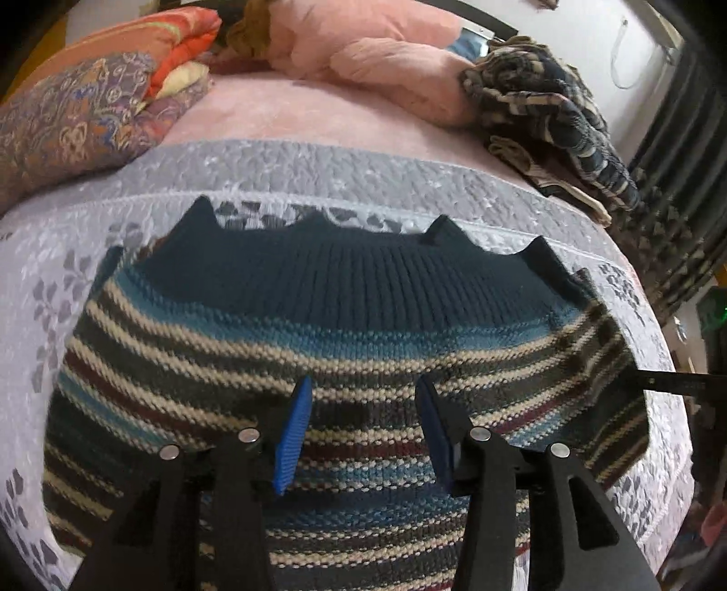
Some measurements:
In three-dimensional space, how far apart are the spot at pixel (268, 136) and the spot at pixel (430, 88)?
373mm.

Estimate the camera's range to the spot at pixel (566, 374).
184mm.

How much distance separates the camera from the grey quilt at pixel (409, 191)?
319mm.

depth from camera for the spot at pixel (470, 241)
257mm.

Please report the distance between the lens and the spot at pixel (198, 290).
154mm.

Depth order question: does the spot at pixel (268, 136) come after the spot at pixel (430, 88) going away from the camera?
No.

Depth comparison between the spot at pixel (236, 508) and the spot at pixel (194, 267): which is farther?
The spot at pixel (194, 267).

